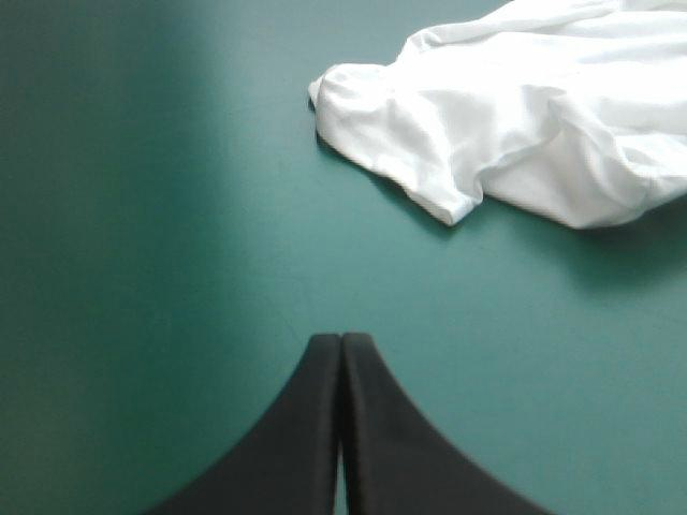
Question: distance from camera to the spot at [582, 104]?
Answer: 0.273 m

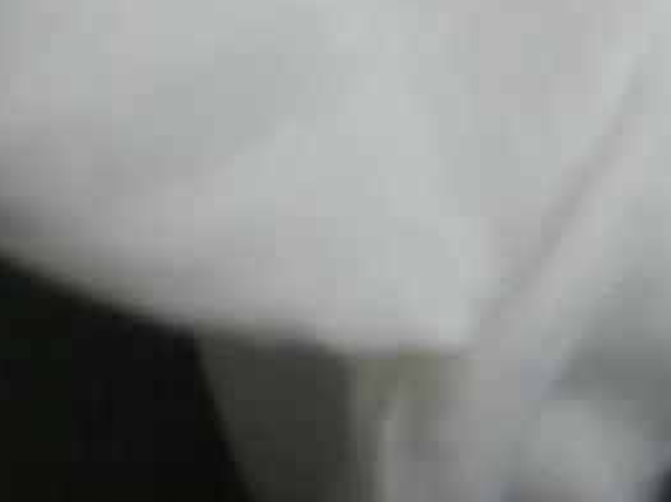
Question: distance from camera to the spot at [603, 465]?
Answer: 0.105 m

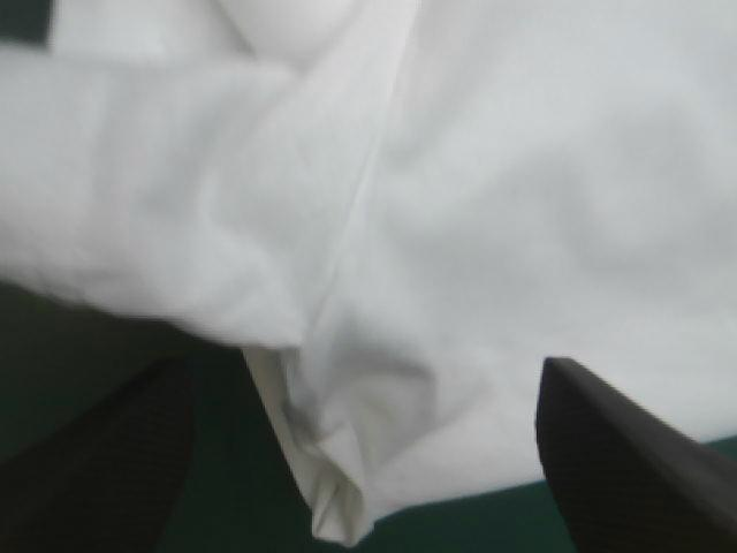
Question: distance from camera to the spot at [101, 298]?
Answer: 0.108 m

